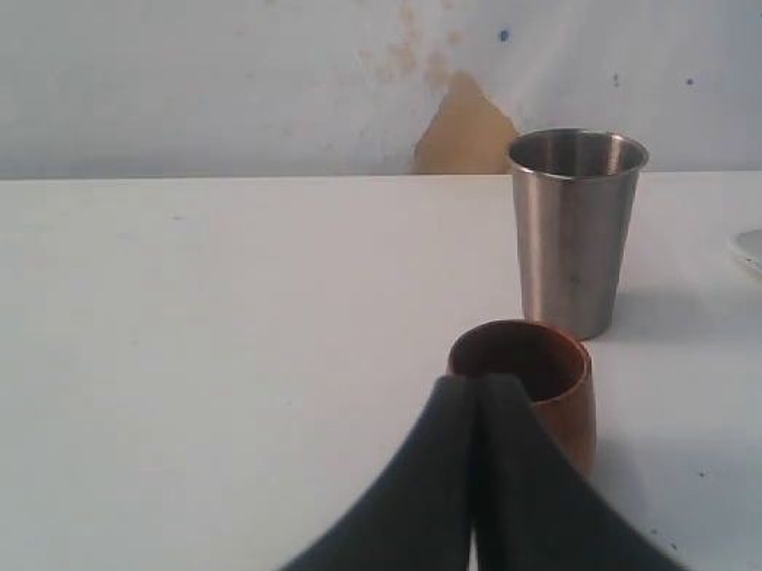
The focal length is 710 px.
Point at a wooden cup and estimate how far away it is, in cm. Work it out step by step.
Pixel: (535, 351)
Opposite edges: (475, 327), (595, 418)
Apparent size = sqrt((595 - 475)**2 + (418 - 327)**2) = 151 px
Actual size ~ 7.3 cm
Depth = focal length * actual size / apparent size = 710 * 7.3 / 151 = 34.3 cm
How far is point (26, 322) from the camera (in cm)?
50.5
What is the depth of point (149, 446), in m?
0.394
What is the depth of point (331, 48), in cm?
69.8
